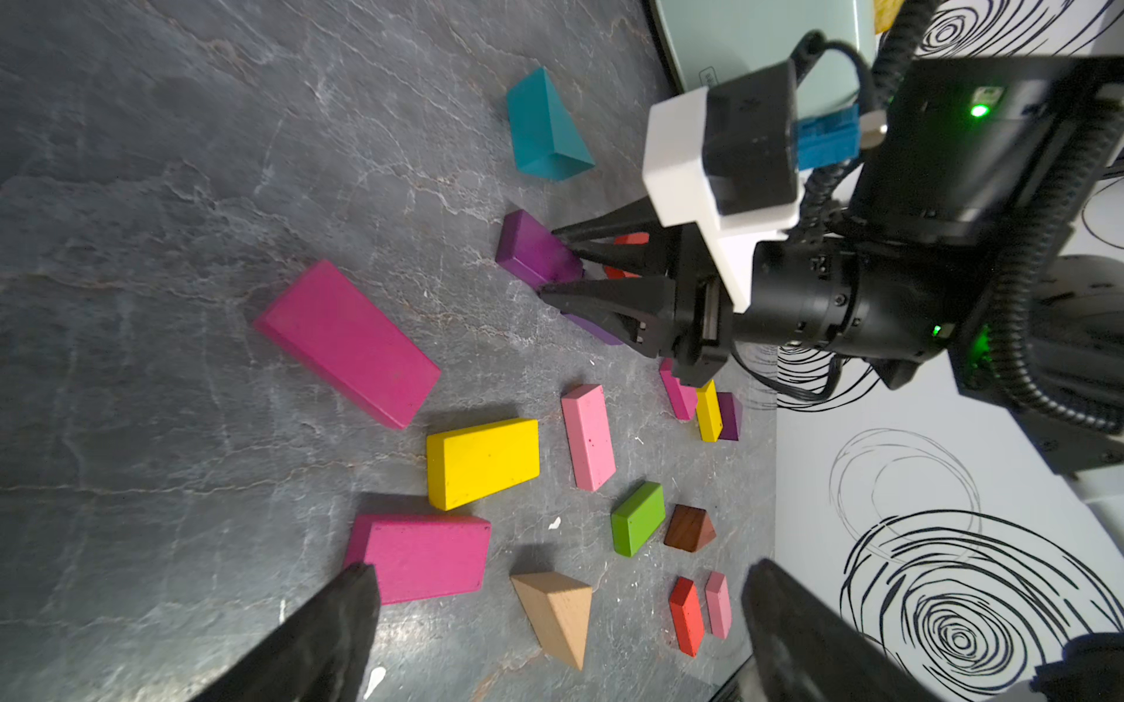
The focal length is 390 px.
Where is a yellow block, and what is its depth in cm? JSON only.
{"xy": [482, 459], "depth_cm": 18.6}
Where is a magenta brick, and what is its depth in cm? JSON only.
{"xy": [322, 320], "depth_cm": 13.4}
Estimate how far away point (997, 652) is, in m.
0.554
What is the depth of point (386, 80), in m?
0.171
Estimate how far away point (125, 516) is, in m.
0.108
